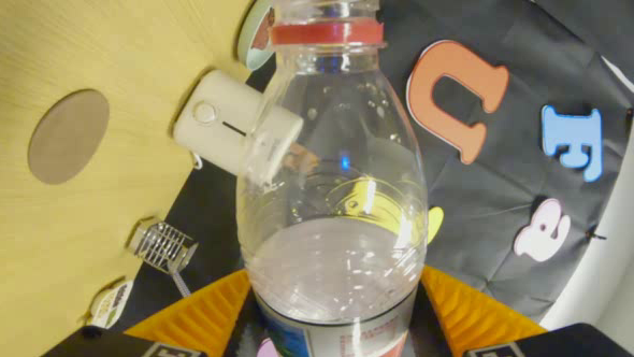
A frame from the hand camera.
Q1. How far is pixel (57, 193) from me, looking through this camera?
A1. around 319 mm

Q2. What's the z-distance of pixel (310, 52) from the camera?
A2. around 86 mm

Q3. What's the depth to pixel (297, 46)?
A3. around 86 mm

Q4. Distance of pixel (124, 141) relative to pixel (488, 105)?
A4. around 931 mm

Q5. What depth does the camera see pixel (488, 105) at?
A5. around 924 mm

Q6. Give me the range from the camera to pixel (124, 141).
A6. around 419 mm

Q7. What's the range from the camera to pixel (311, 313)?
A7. around 98 mm

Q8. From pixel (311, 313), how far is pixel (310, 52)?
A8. around 85 mm

